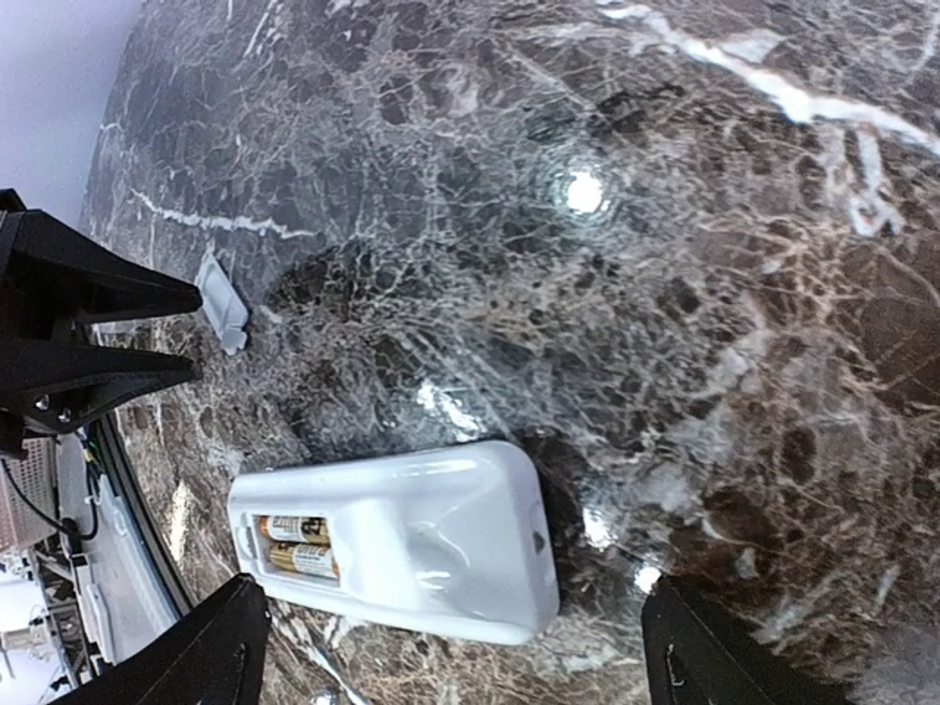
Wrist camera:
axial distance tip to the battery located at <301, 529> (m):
0.044
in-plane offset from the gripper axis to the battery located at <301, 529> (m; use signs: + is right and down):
-0.048, 0.024
